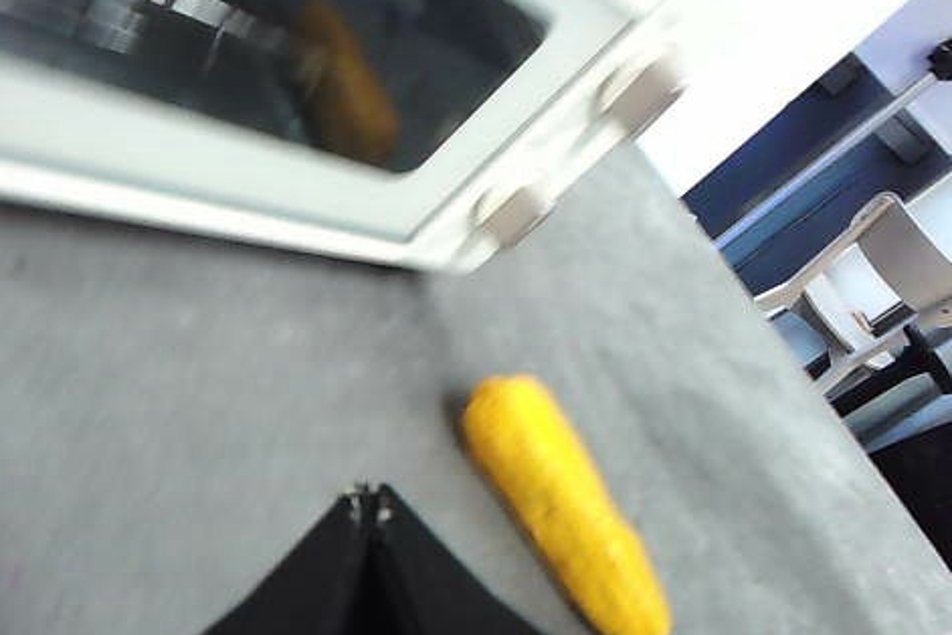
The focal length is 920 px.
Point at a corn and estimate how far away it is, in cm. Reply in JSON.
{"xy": [522, 439], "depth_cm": 40.8}
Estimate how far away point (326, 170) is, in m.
0.356
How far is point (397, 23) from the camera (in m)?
0.303
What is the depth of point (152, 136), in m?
0.301
